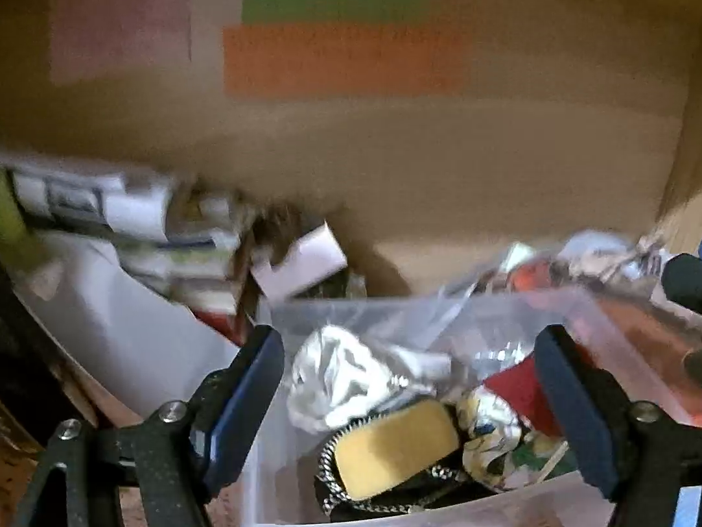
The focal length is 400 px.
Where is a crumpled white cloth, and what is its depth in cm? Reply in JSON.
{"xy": [345, 378], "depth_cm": 23.4}
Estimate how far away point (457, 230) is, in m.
0.418
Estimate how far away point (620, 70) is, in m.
0.371
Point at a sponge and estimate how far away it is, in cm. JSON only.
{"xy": [400, 446], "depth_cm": 17.9}
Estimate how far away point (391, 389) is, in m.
0.221
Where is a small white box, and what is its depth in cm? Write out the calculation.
Location: (299, 262)
Endpoints: (288, 250), (310, 287)
Size in the image = √((310 − 288)² + (287 − 250)²) = 43 px
Actual size ≈ 3.4 cm
Distance = focal length × actual size ÷ size in the image = 400 × 3.4 ÷ 43 = 31.6 cm
